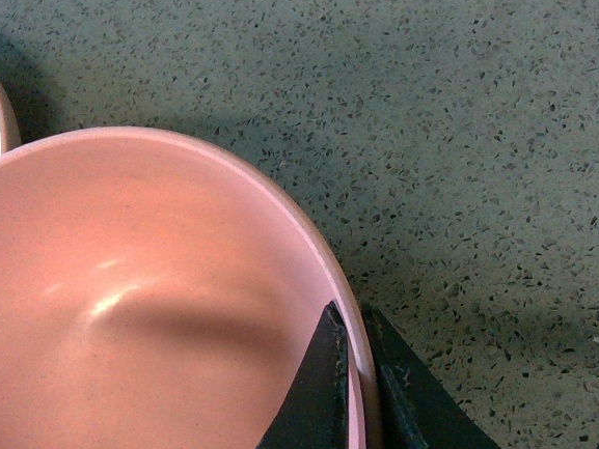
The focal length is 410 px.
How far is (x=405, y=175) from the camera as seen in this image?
0.469 feet

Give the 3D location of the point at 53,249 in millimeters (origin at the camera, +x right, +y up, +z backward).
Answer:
(-77, -8, -129)

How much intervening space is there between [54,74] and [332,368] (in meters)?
0.190

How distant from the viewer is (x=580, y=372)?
117 millimetres

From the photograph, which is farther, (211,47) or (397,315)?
(211,47)

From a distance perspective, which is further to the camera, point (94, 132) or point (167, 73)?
point (167, 73)

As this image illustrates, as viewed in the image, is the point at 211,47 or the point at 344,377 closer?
the point at 344,377

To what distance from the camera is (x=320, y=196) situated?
0.147m

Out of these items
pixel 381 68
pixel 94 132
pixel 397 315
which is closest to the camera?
pixel 94 132

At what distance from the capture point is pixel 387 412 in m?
0.072

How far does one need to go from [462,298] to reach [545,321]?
0.080ft

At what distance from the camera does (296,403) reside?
6.8 cm

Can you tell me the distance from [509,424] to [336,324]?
70 millimetres

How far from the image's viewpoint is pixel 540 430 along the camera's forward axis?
11.6cm

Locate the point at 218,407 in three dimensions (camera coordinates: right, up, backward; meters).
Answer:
(-0.025, -0.056, -0.127)

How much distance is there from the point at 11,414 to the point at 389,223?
0.441 ft

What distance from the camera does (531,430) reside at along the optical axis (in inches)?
4.57

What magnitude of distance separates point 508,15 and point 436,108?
0.153ft

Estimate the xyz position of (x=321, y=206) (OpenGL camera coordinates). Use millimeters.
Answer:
(8, 6, -146)

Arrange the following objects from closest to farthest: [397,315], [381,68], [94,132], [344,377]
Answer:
1. [344,377]
2. [94,132]
3. [397,315]
4. [381,68]

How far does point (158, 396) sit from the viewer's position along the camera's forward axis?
0.131 meters

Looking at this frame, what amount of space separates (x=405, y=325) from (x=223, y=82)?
0.117m

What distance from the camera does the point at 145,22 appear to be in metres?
0.186
